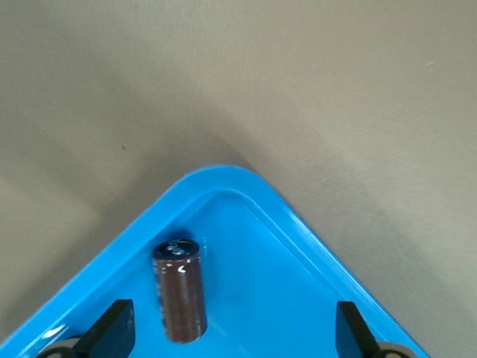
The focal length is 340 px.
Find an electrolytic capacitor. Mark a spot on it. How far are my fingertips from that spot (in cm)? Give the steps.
Where the fingertips would meet: at (235, 319), depth ≈ 16.4 cm
Electrolytic capacitor: at (181, 290), depth ≈ 20.3 cm
Forward = object depth - fingertip depth = 20.3 - 16.4 = 3.9 cm
Right of the fingertips ≈ -3.4 cm
Down from the fingertips ≈ -0.3 cm
Distance = sqrt(forward^2 + right^2 + down^2) = sqrt(3.9^2 + (-3.4)^2 + (-0.3)^2) = 5.2 cm
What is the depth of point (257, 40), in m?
0.199
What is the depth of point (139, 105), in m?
0.207
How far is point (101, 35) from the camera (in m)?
0.196
